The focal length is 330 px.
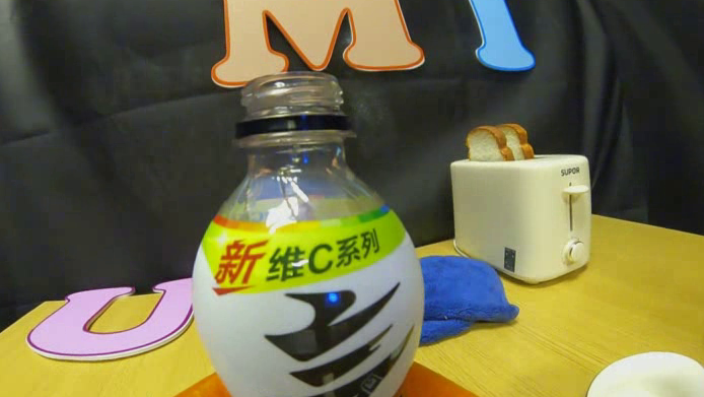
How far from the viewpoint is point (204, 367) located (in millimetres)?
274

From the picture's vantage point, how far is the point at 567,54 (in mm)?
663

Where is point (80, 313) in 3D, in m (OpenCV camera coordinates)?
(-0.462, 0.221, 0.378)

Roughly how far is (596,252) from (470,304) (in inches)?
12.52

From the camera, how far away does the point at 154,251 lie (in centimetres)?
54.1

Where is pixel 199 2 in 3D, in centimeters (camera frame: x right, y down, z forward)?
(-27.7, -42.5, 45.7)

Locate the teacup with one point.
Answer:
(646, 395)

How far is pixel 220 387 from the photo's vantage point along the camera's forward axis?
0.093 m

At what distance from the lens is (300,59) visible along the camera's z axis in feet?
1.720

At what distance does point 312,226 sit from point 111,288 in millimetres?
677

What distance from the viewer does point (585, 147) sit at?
0.715m

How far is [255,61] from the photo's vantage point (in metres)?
0.499

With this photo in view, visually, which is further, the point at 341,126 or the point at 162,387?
the point at 162,387

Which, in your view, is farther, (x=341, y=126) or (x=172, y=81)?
(x=172, y=81)

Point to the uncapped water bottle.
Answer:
(306, 316)

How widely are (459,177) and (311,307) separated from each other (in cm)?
52.3

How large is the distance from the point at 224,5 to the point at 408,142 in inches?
18.16

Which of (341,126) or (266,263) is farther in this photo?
(341,126)

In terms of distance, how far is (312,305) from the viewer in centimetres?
6.8
